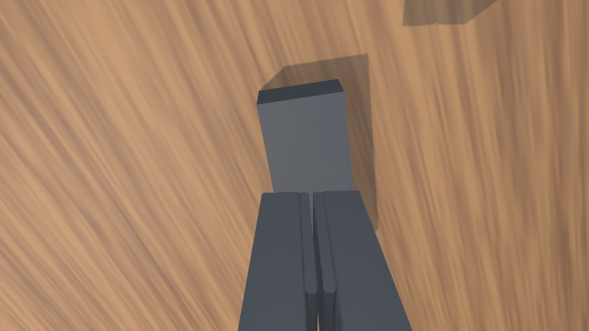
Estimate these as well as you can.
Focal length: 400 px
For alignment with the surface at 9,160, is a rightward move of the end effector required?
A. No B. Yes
A.
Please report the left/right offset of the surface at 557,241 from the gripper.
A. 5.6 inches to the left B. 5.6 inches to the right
B.
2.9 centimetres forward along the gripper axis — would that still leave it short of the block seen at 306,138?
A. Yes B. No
A.
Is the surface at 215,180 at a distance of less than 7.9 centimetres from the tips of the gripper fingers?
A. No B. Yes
A.
